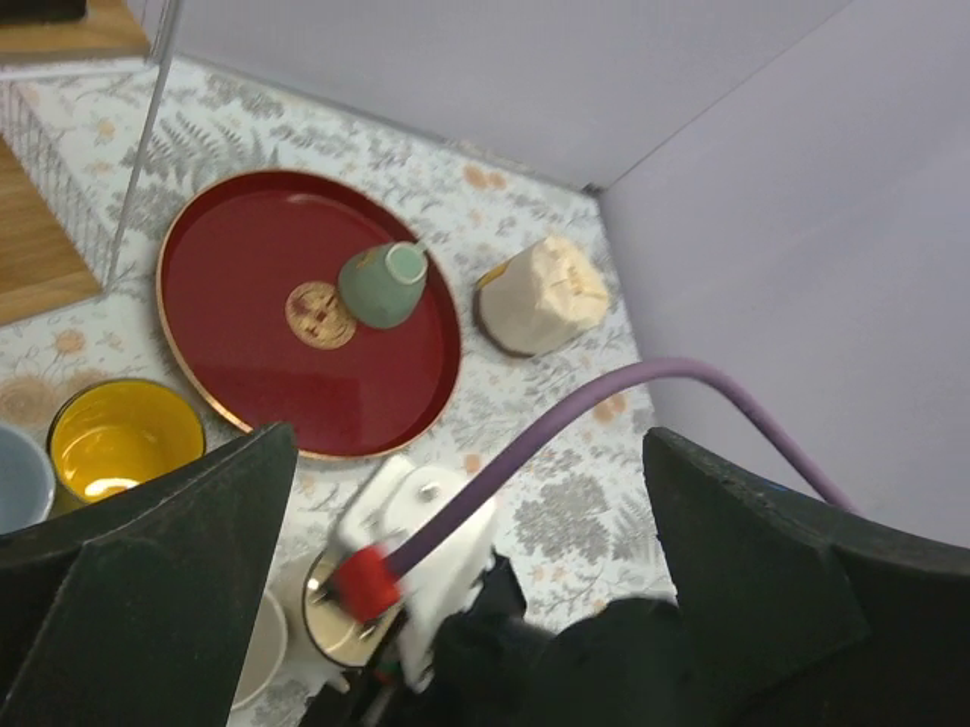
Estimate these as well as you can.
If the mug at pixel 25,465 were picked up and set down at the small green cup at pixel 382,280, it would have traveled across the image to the right.
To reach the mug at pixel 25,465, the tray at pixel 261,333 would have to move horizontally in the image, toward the left.
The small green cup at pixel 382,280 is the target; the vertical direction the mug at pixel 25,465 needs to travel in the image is up.
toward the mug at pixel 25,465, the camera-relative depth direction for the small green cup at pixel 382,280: closer
